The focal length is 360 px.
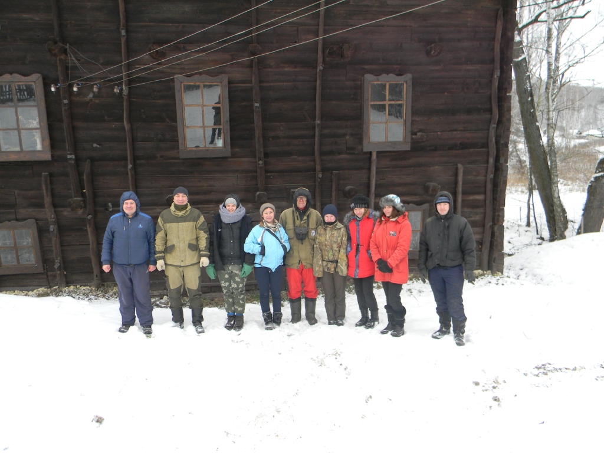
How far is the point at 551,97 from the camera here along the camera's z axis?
484 inches

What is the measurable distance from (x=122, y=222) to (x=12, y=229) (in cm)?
425

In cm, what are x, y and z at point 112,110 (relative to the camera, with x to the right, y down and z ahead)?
(-377, -232, 717)

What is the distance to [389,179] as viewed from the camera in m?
8.02

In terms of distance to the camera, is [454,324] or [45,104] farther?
[45,104]

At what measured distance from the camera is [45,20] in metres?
6.86

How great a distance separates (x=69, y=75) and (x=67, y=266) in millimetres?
3855

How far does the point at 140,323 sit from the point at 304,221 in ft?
8.99

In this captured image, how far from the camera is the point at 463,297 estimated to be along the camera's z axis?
263 inches

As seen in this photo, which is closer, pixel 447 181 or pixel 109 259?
pixel 109 259

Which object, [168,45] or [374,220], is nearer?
[374,220]

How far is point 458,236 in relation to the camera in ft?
15.2

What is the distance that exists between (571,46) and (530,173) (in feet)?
16.6

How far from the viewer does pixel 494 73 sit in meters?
7.80

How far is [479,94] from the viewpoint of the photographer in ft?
26.0

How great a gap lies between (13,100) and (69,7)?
2091 mm

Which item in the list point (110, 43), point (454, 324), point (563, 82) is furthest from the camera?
point (563, 82)

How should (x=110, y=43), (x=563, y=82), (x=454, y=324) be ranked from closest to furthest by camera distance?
(x=454, y=324) → (x=110, y=43) → (x=563, y=82)

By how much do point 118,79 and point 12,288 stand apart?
4863mm

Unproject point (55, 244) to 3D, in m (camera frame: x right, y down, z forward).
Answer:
(-5.08, 0.37, 7.43)

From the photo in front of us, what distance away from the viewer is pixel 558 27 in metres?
12.9

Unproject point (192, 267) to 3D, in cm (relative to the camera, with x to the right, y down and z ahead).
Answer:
(-154, 58, 509)

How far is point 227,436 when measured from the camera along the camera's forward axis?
3.46 meters
